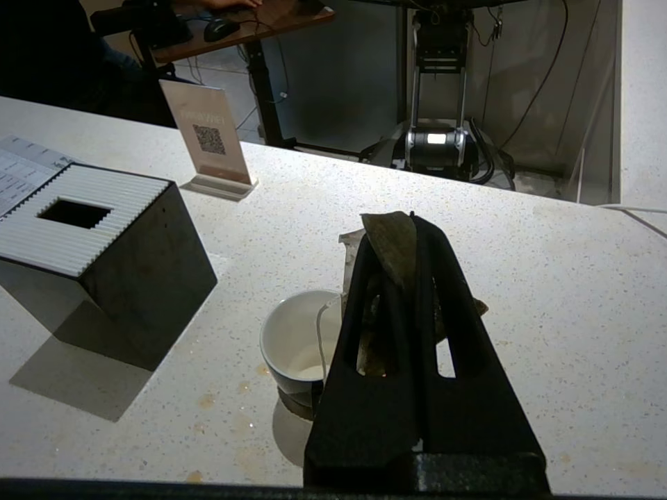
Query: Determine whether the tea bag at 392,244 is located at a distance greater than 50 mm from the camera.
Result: Yep.
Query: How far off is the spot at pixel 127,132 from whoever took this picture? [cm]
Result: 84.9 cm.
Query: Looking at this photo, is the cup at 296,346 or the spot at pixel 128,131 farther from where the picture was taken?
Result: The spot at pixel 128,131.
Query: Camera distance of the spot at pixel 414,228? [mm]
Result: 107 mm.
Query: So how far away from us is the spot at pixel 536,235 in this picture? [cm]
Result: 54.4 cm.
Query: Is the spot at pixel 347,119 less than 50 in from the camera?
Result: Nope.
